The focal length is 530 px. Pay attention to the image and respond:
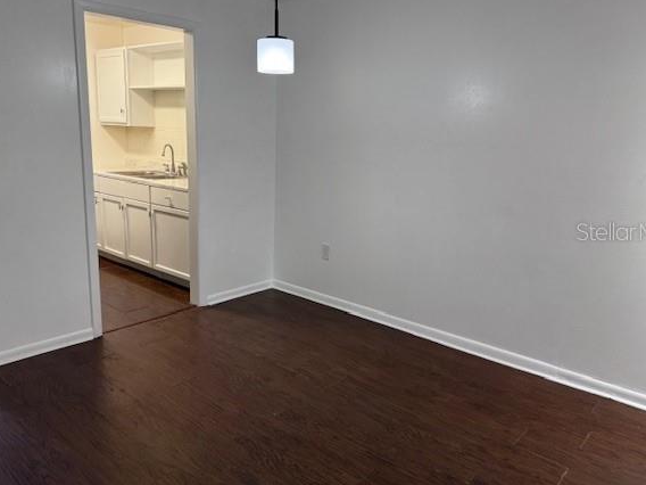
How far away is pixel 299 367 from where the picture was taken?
3212 mm

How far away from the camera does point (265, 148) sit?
4395mm

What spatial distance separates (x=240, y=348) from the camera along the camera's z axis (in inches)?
136

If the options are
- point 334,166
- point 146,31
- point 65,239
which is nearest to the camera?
point 65,239

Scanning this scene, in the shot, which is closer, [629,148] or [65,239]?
[629,148]

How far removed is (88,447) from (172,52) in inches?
149

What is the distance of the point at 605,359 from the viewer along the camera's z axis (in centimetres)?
295

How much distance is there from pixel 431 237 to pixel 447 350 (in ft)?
2.48

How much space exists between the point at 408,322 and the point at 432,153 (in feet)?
3.99

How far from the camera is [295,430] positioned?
2547 millimetres

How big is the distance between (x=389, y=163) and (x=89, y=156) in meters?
1.99

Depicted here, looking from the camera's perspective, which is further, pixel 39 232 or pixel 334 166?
pixel 334 166

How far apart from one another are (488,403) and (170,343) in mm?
2019

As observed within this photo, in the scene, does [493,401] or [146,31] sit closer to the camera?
[493,401]

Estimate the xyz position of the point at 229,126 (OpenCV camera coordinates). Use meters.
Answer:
(-0.73, -0.90, 4.08)

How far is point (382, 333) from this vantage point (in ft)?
12.4

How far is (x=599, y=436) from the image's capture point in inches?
101

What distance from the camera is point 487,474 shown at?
227 cm

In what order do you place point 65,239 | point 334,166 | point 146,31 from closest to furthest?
point 65,239 < point 334,166 < point 146,31

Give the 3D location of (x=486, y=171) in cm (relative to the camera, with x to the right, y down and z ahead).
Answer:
(101, -44, 325)

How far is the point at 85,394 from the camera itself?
9.24ft

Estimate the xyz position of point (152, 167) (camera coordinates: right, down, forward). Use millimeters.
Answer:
(-1818, -797, 5593)

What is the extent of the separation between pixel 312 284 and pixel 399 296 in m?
0.88
